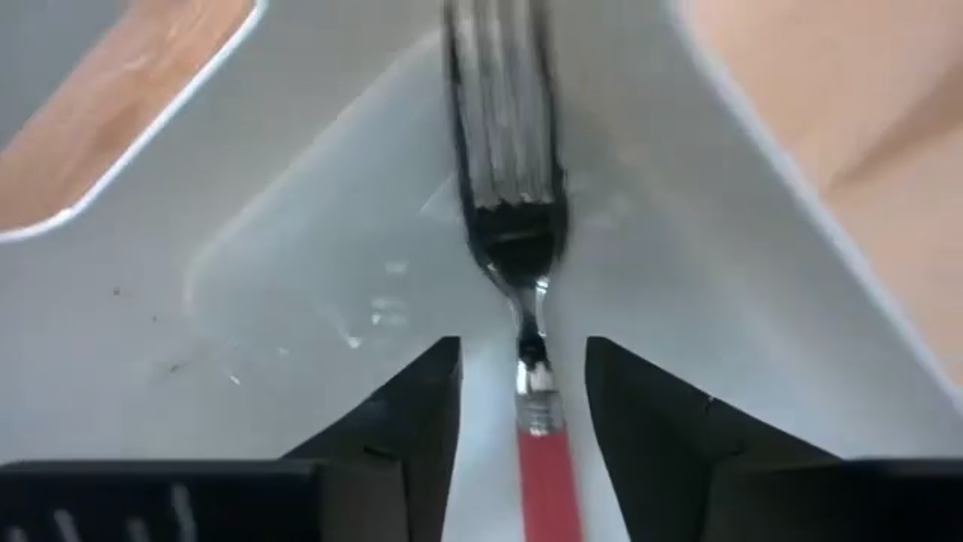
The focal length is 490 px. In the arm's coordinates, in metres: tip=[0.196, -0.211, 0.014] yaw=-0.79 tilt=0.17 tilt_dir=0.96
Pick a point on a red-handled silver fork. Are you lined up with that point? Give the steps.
Red-handled silver fork: pixel (524, 301)
Going straight down, the gripper lands at: (525, 330)
Error right in the image ≈ 0.000 m
Error up in the image ≈ 0.008 m
Image right, in the arm's axes = (cos(yaw), sin(yaw)) = (cos(-0.79), sin(-0.79)) = (0.704, -0.710)
Image up, in the arm's axes = (-sin(yaw), cos(yaw)) = (0.710, 0.704)
Move = error right × image right + error up × image up = 0.000 × (0.704, -0.710) + 0.008 × (0.710, 0.704) = (0.006, 0.006) m
New position = tip + move = (0.196, -0.211) + (0.006, 0.006) = (0.202, -0.205) m
Distance to move = √(0.006² + 0.006²) = 0.008 m
Lined up (within 0.02 m)? 0.008 < 0.02, so yes
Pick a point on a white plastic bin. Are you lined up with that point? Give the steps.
White plastic bin: pixel (286, 286)
Going straight down, the gripper lands at: (525, 330)
Error right in the image ≈ -0.065 m
Error up in the image ≈ 0.012 m
Image right, in the arm's axes = (cos(yaw), sin(yaw)) = (cos(-0.79), sin(-0.79)) = (0.704, -0.710)
Image up, in the arm's axes = (-sin(yaw), cos(yaw)) = (0.710, 0.704)
Move = error right × image right + error up × image up = -0.065 × (0.704, -0.710) + 0.012 × (0.710, 0.704) = (-0.037, 0.055) m
New position = tip + move = (0.196, -0.211) + (-0.037, 0.055) = (0.159, -0.156) m
Distance to move = √((-0.037)² + 0.055²) = 0.066 m
Lined up (within 0.02 m)? 0.066 ≥ 0.02, so no
